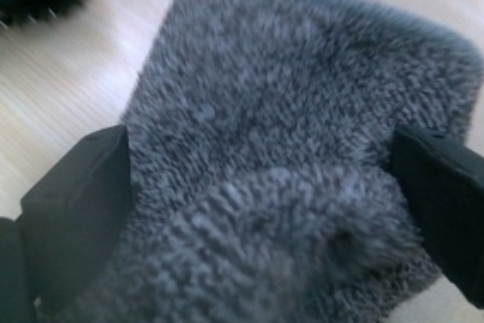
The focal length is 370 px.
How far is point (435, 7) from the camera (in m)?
0.149
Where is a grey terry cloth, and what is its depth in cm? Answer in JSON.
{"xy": [318, 52], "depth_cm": 11.2}
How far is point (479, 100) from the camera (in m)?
0.134
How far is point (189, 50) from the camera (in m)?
0.117
